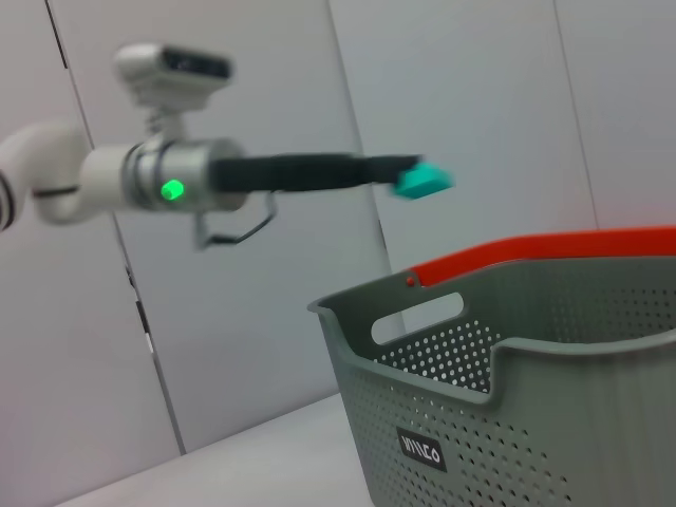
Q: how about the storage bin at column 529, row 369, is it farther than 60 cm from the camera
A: no
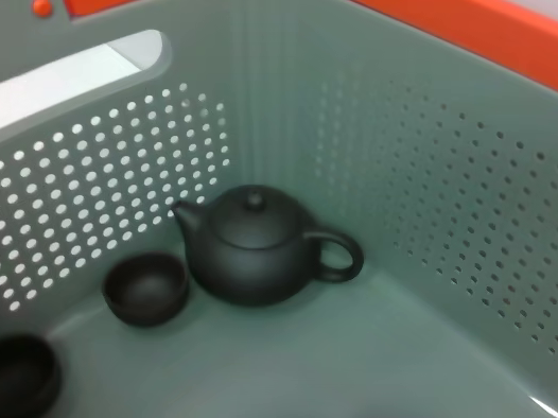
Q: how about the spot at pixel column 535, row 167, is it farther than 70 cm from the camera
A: no
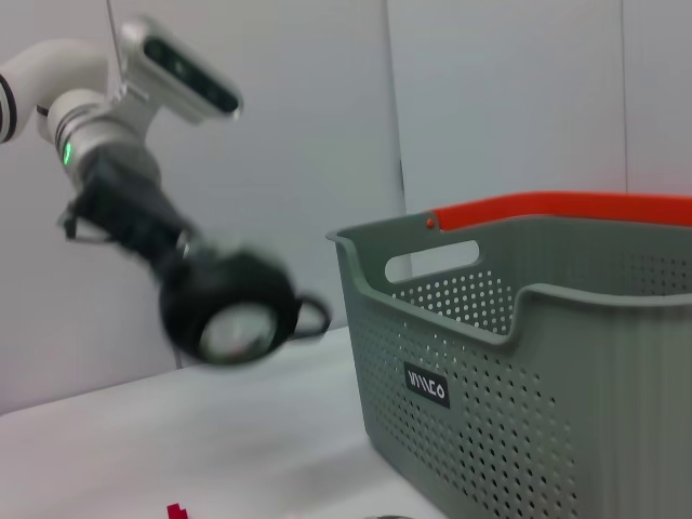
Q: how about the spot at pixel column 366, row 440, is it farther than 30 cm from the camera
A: yes
